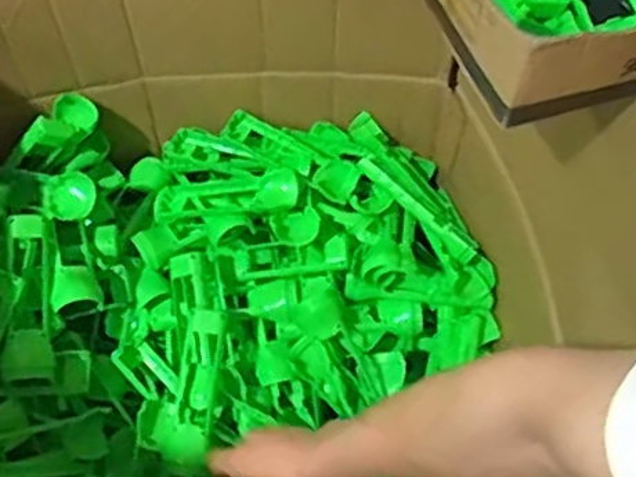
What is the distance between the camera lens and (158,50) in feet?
2.770

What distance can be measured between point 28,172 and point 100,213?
3.55 inches

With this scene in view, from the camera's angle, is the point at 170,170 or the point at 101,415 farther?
the point at 170,170

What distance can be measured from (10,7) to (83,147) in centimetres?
19.1

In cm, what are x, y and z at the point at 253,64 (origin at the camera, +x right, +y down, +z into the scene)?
(-7.3, -19.7, 87.9)

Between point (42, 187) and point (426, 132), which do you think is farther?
point (426, 132)

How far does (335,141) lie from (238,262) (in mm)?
191

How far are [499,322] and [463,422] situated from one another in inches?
15.70

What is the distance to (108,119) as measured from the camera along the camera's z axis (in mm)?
932

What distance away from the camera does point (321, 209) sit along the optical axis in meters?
0.905

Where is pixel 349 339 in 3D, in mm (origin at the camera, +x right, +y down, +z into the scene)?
(35, 112, 903)

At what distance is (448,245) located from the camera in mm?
881

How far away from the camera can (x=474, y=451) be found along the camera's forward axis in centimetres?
50.9

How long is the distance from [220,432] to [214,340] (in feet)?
0.320

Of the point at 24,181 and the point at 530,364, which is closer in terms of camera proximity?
the point at 530,364

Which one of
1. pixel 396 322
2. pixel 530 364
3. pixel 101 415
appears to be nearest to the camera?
pixel 530 364

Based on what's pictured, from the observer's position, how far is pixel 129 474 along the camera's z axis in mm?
835

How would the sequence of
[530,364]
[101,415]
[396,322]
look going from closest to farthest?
[530,364]
[101,415]
[396,322]

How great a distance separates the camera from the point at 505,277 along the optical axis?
2.859 feet

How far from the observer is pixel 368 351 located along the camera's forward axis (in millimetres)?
907

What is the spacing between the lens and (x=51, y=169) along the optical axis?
0.893 meters

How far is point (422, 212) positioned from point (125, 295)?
1.119 feet

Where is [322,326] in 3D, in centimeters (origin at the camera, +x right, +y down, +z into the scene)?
(0.5, 9.6, 87.9)
